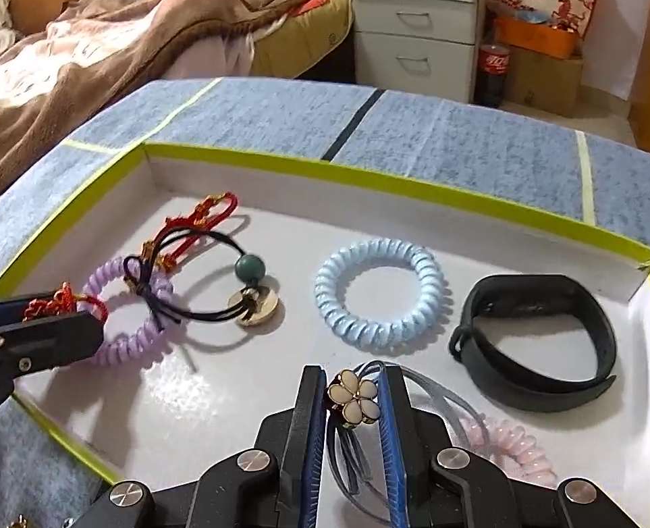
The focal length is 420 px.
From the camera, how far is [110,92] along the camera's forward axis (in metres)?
0.573

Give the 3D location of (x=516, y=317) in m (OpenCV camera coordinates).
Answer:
(0.076, 0.021, 0.153)

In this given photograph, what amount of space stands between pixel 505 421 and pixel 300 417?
77 mm

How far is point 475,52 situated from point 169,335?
1.263 meters

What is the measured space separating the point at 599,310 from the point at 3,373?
211 mm

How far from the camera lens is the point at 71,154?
0.969ft

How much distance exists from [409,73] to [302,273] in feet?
3.989

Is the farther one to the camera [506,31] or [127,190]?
[506,31]

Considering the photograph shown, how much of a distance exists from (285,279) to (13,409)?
0.145 m

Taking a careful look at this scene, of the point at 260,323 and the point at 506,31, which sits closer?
the point at 260,323

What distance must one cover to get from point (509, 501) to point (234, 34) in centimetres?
94.9

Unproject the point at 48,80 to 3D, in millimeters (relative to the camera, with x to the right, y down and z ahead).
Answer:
(-643, -426, 734)

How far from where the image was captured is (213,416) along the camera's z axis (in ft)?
0.453

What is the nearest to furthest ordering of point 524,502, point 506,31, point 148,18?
point 524,502 → point 148,18 → point 506,31

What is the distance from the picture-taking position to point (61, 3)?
149.1cm

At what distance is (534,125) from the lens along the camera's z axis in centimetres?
25.4

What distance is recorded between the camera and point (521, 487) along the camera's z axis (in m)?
0.068

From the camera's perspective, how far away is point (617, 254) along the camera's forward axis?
142 mm

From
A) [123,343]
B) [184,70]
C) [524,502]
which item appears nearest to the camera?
[524,502]

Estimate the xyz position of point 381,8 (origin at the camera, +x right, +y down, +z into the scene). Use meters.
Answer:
(0.158, -0.765, 1.067)

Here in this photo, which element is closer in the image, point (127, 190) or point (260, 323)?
point (260, 323)

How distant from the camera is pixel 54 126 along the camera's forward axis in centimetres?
50.7

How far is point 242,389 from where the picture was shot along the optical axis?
5.70 inches
